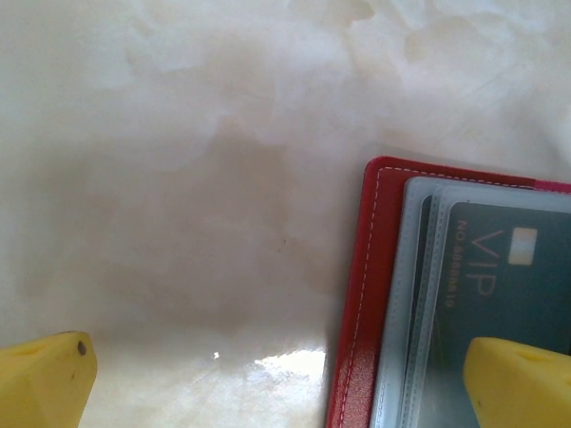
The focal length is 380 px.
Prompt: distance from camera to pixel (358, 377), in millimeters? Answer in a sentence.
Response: Pixel (358, 377) lies at roughly 113mm from the camera.

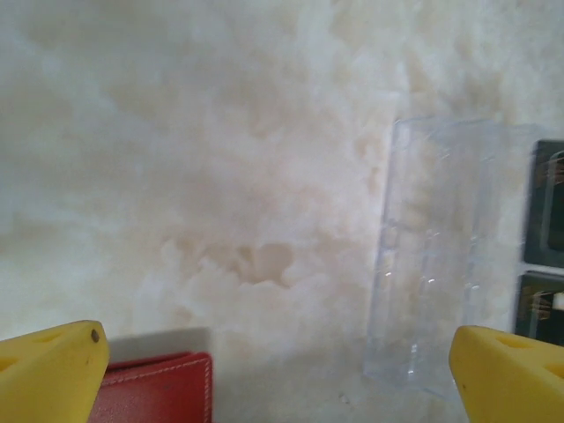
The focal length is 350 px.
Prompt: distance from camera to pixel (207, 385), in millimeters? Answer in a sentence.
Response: Pixel (207, 385) lies at roughly 180mm from the camera.

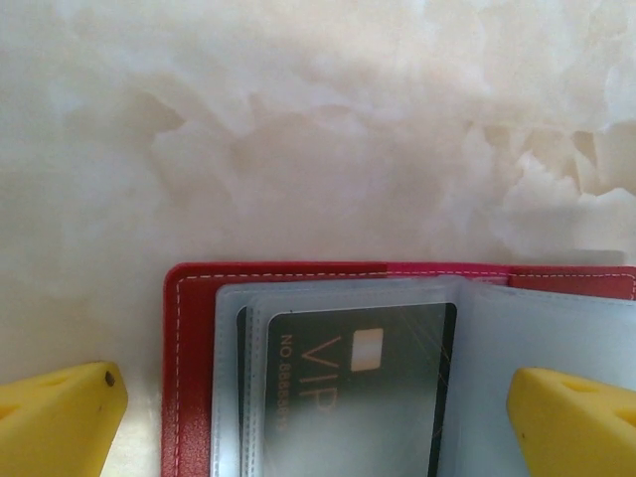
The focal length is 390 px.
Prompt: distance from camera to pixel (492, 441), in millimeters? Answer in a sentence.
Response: Pixel (492, 441) lies at roughly 112mm from the camera.

